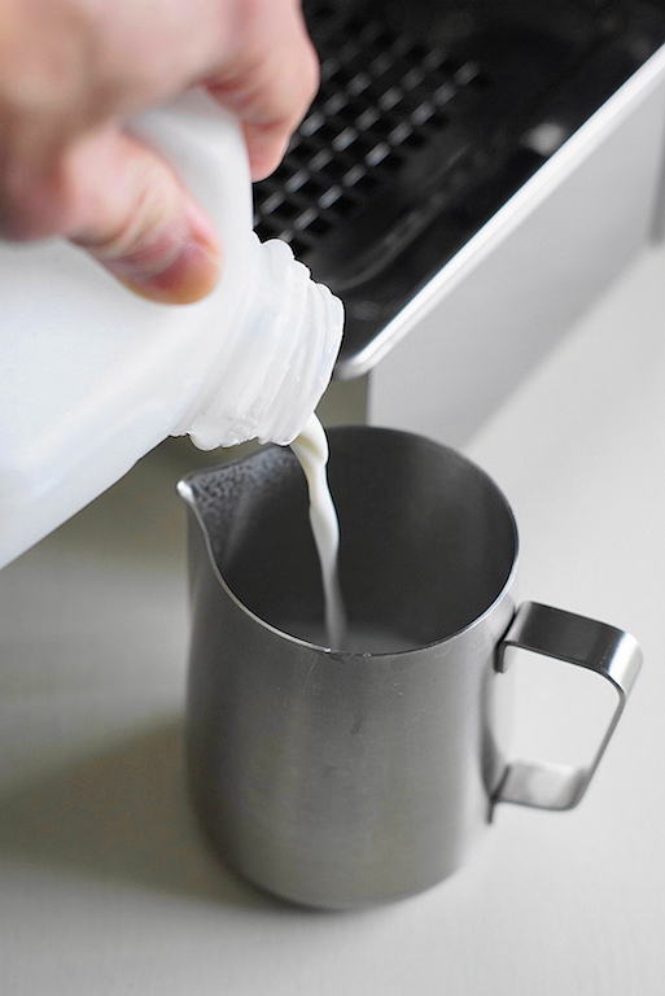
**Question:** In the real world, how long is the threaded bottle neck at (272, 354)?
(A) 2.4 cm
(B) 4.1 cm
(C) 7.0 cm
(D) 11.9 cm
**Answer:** B

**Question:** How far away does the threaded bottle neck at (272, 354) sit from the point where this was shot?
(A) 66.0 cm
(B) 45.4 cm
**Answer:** B

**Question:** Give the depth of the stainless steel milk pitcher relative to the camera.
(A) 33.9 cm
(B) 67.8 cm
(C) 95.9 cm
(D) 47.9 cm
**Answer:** D

